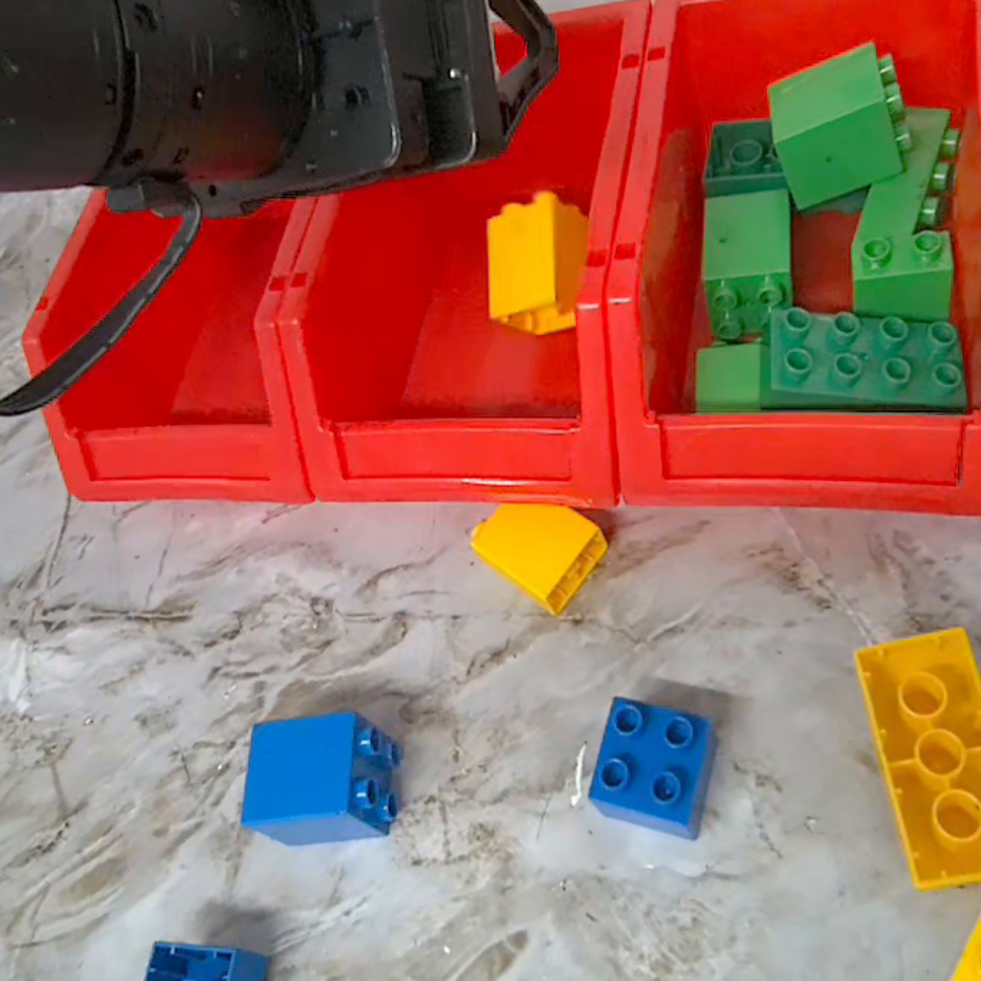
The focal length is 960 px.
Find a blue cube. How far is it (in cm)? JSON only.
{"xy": [318, 761], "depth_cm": 31.3}
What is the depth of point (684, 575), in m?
0.338
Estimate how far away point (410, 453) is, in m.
0.350
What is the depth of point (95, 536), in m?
0.433
